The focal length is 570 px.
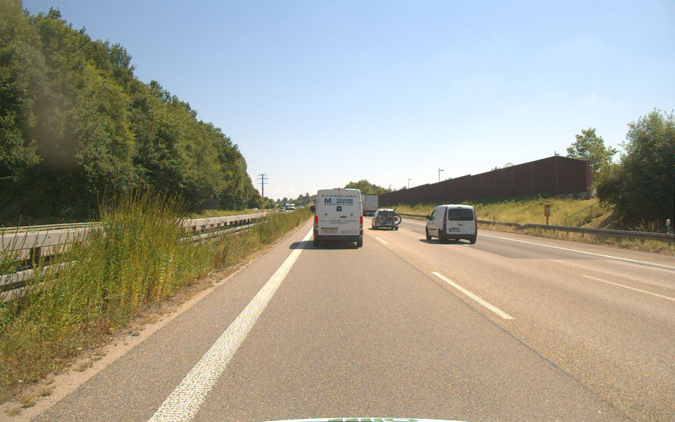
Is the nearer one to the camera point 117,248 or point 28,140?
point 117,248

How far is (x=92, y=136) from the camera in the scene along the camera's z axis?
52.7 metres

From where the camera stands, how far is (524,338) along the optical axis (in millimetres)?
6993

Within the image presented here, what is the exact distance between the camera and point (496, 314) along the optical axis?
8.52m

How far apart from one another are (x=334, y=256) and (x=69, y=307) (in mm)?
12606

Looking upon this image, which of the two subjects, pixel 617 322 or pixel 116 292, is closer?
pixel 617 322

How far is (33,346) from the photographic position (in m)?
5.56

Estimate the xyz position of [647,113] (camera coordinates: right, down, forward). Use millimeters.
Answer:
(16172, -4790, 30207)

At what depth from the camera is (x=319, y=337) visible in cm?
689

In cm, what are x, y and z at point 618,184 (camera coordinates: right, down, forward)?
(1581, -127, 3261)

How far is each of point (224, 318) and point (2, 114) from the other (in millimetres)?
40209

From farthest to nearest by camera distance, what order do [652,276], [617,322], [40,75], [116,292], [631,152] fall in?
[40,75] > [631,152] > [652,276] > [116,292] > [617,322]

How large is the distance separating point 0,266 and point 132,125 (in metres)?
59.6

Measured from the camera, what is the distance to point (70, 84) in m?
46.7

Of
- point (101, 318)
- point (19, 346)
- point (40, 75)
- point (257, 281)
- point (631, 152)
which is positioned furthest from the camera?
point (40, 75)

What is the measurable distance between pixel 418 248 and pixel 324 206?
4.35m

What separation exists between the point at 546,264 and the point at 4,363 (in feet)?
48.0

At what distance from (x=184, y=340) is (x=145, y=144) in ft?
234

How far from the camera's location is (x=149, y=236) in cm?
925

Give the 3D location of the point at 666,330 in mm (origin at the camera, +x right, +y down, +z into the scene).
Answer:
(4315, 1556, 7570)

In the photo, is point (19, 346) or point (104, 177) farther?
point (104, 177)

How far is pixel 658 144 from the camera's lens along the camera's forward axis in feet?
93.7

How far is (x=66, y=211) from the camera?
2181 inches
